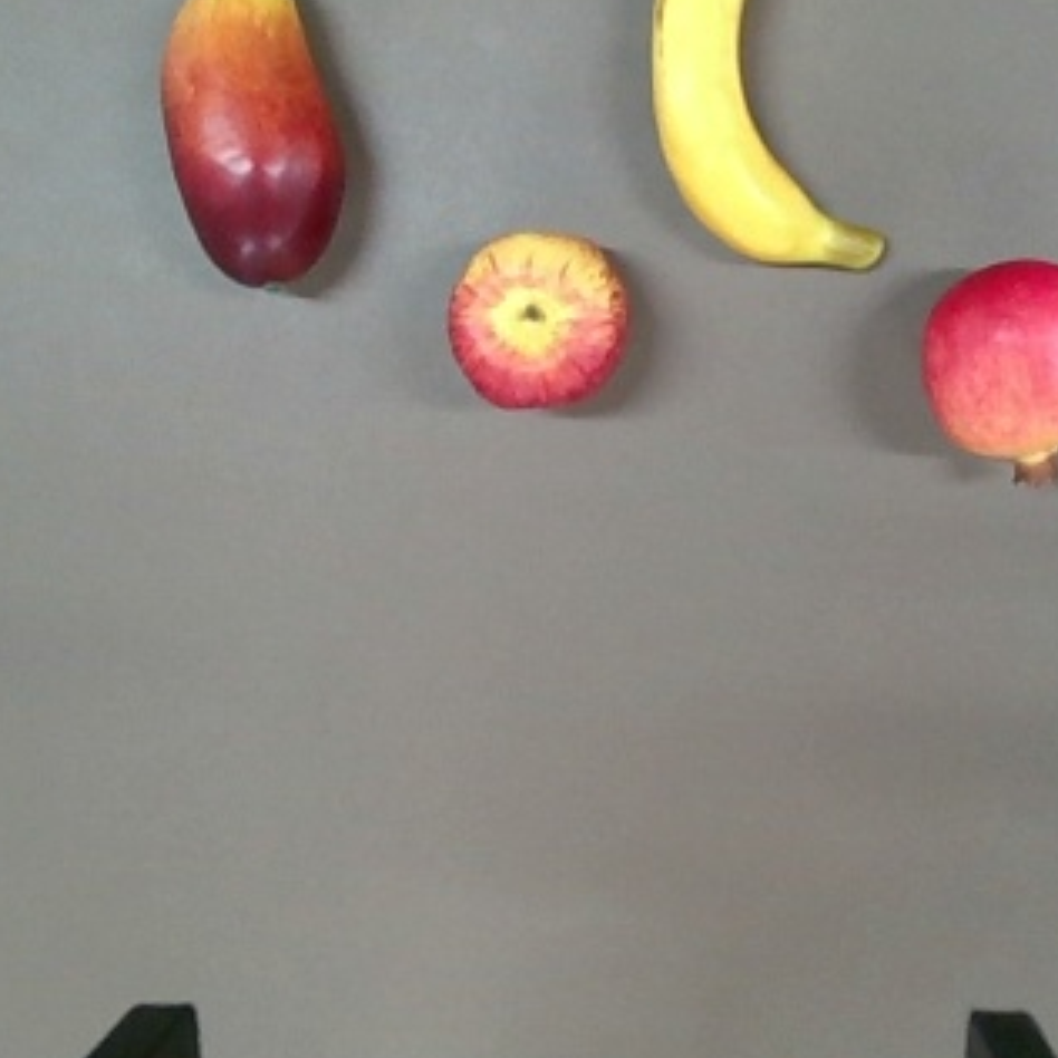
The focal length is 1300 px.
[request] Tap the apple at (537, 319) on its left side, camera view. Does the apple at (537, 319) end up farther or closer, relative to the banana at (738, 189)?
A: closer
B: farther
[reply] A
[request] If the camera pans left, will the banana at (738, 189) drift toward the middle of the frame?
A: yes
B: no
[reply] B
